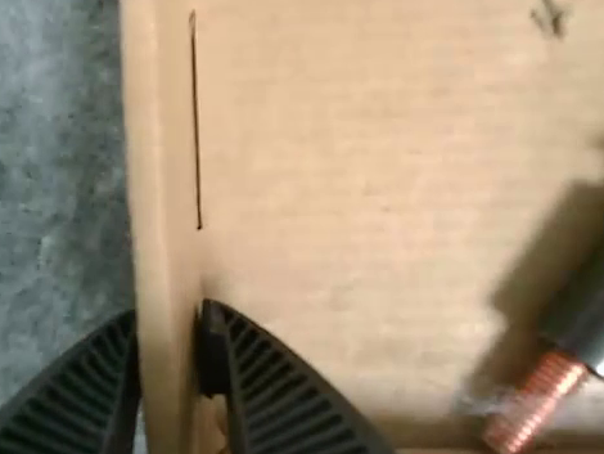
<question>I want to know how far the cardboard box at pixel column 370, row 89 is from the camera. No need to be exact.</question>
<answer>13 centimetres.</answer>
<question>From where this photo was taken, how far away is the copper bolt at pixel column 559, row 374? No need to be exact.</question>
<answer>12 centimetres.</answer>
